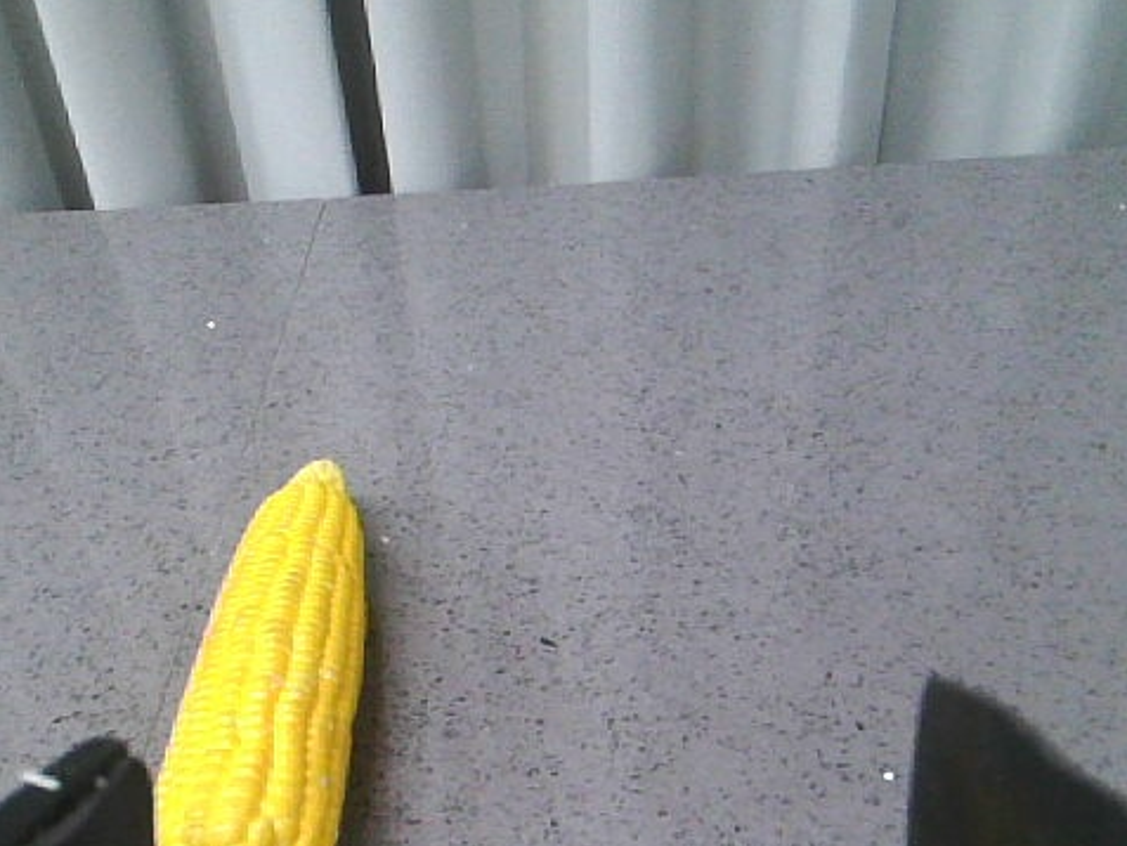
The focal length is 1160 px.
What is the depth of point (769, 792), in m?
0.330
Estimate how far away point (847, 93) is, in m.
0.632
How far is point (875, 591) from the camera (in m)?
0.390
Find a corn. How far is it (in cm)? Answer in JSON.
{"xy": [270, 700], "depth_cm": 30.3}
